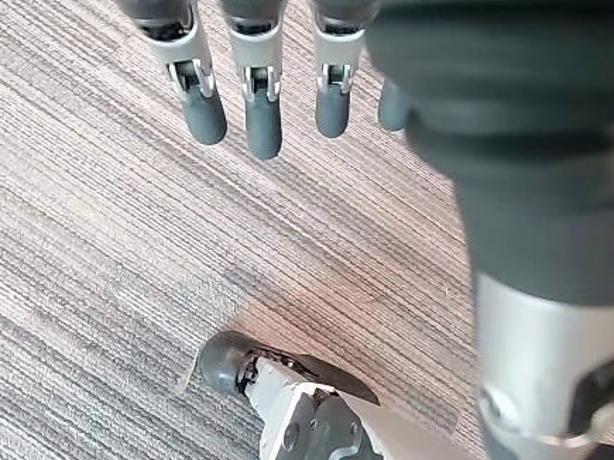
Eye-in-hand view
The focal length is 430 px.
Need the farther of the spot at pixel column 273, row 411 and the spot at pixel column 297, row 21 from the camera. -> the spot at pixel column 297, row 21
Does the spot at pixel column 318, row 164 or the spot at pixel column 503, row 426 sit farther from the camera? -> the spot at pixel column 318, row 164
How far is the spot at pixel column 493, row 419 from where the picture was taken (metres)? -> 0.073 m
I'm wondering how far the spot at pixel column 297, row 21 is from the spot at pixel column 493, row 419. Give it in metres. -> 0.571 m
If you measured straight from the spot at pixel column 364, row 225 to the spot at pixel column 401, row 398 with a ruler, what would you get (metres)? -> 0.196 m
What's the camera's distance to the spot at pixel column 364, row 225 (metres)? -> 0.513 m
